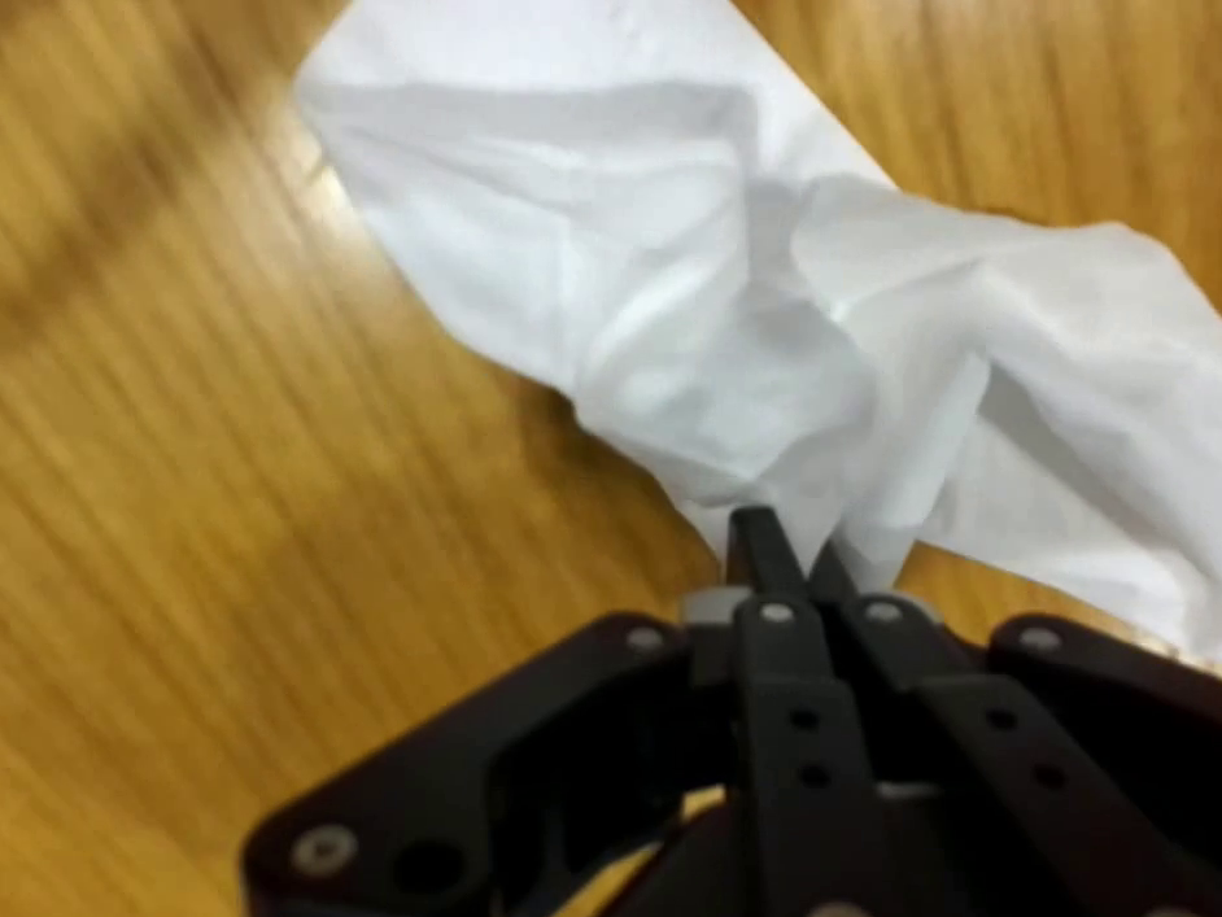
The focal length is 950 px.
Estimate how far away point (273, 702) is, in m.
0.207
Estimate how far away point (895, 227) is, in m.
0.154
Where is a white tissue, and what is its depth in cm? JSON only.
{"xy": [963, 380], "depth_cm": 15.5}
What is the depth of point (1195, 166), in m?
0.157
